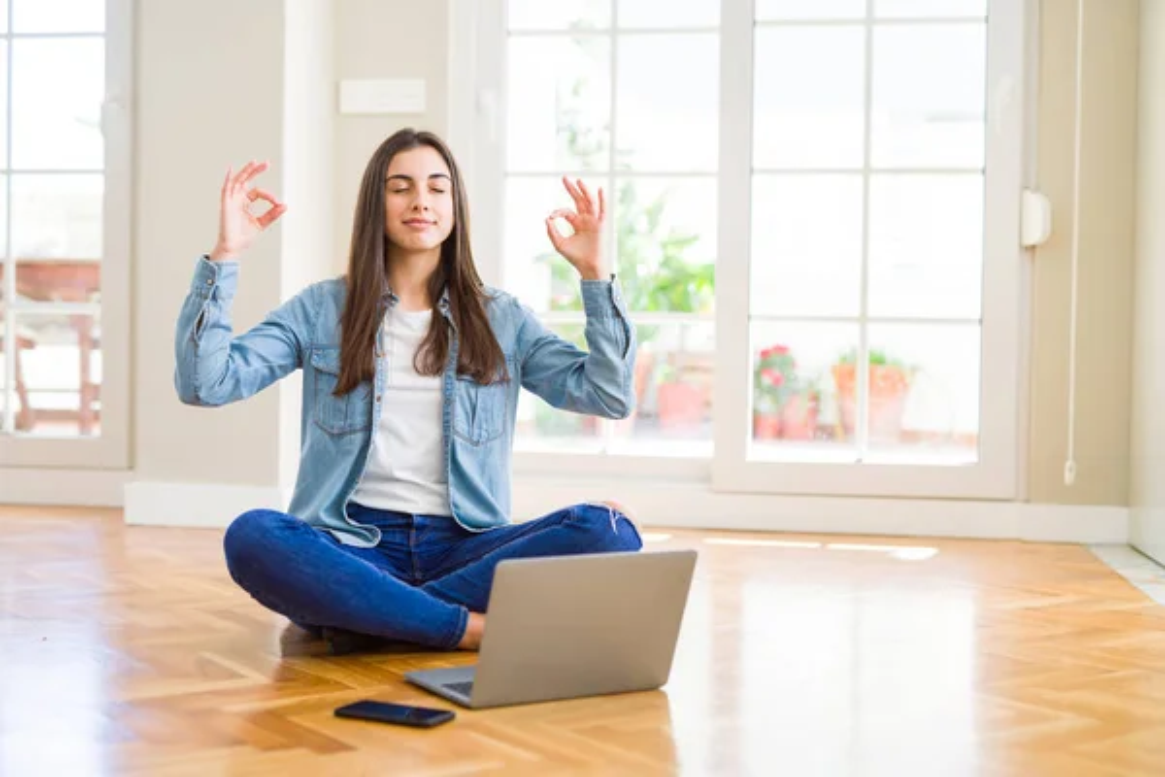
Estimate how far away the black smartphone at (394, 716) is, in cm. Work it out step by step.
Opposite edges: (338, 707), (451, 720)
Actual span across the view ≈ 15.7 cm
Span in pixels = √((451 - 338)² + (720 - 707)²) = 114 px
Focal length ≈ 1620 px
Distance from the camera = focal length · actual span / span in pixels = 1620 · 15.7 / 114 = 223.1 cm
